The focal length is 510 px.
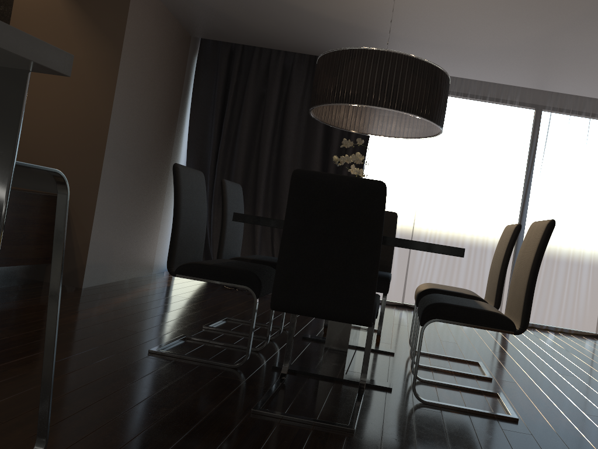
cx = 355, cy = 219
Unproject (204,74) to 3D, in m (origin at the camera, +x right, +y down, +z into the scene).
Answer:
(-1.66, -1.59, 5.66)

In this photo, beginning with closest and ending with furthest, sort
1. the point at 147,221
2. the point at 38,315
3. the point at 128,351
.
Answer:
1. the point at 128,351
2. the point at 38,315
3. the point at 147,221

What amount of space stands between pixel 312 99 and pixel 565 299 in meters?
4.14

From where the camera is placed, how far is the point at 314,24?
4513mm

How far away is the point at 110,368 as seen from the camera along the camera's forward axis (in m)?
2.25

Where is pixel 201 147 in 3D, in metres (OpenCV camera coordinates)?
(-1.70, -0.80, 5.67)

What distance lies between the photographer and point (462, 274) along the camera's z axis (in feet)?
18.8

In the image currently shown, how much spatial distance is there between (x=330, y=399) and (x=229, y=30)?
12.9 ft

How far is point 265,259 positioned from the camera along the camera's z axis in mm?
3299

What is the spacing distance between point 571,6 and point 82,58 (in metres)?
3.66

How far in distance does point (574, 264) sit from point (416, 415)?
4140mm

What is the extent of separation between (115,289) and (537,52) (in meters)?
4.01

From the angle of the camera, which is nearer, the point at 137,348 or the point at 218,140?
the point at 137,348

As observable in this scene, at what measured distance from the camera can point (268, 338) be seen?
9.53ft

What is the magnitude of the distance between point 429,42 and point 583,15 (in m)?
1.33

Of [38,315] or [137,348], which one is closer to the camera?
[137,348]

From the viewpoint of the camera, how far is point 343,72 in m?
2.74

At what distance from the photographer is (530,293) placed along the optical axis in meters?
2.42

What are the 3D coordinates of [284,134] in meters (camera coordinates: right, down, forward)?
(-0.77, -0.92, 5.55)

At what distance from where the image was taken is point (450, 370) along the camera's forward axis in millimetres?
3124

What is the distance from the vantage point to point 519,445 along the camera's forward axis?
2097 millimetres

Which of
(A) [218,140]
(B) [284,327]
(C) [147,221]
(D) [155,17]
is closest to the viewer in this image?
(B) [284,327]

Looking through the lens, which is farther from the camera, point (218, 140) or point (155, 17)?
point (218, 140)
